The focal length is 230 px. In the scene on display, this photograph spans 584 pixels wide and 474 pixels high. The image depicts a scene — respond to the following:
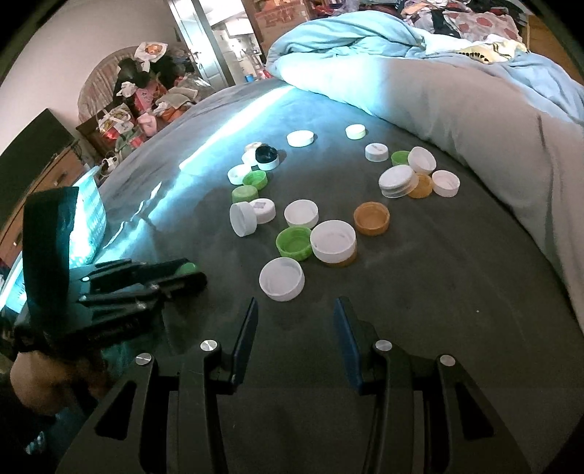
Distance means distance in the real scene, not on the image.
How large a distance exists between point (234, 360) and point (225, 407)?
0.08 metres

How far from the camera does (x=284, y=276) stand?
156 millimetres

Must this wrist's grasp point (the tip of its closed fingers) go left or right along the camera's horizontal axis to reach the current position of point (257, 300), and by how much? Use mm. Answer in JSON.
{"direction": "left", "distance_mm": 26}

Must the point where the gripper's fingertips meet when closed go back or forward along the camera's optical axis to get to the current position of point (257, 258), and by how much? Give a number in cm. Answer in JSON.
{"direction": "forward", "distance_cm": 5.7}

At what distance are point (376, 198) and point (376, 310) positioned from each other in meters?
0.11

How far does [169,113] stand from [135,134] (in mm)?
319

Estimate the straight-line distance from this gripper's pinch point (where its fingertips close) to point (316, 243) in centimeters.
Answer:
4.9

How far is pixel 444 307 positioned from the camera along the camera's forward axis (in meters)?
0.12

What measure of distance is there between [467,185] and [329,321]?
0.634 ft

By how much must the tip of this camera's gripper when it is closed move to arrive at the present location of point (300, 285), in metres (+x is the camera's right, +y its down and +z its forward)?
(0.005, -0.009, 0.023)

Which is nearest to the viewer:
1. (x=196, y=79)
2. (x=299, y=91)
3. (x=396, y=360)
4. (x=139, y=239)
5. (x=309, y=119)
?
(x=396, y=360)

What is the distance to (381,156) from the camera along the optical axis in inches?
9.26

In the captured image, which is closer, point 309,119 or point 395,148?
point 395,148

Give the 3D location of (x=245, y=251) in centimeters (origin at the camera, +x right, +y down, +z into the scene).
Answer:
(-4.1, 0.5, 19.5)

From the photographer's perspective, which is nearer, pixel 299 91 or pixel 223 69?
pixel 299 91

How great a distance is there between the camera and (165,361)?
6.7 centimetres

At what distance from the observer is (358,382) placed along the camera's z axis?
0.06 m

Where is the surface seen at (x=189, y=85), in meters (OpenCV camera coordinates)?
(-0.917, -1.436, 1.456)

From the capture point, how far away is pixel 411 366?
6.4cm

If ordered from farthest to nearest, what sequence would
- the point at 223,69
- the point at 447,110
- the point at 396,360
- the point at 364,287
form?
the point at 223,69
the point at 447,110
the point at 364,287
the point at 396,360

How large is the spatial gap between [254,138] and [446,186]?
322 mm

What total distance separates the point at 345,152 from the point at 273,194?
11.4 cm

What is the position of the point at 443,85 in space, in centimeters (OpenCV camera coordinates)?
(18.5, -19.6, 17.2)

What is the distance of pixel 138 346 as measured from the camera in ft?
0.50

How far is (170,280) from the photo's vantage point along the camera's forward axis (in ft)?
0.51

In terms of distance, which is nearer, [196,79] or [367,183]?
[367,183]

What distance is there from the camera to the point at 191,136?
0.53m
